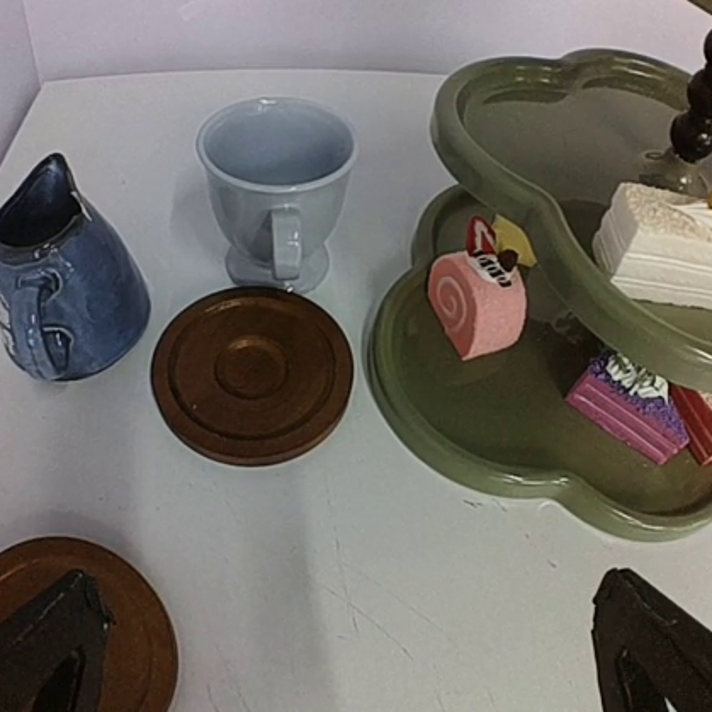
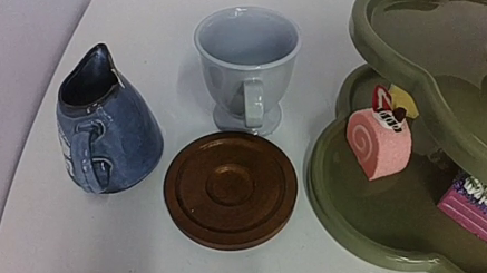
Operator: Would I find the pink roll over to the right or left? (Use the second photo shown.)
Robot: Right
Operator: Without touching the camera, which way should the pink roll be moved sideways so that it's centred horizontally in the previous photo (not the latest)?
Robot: Left
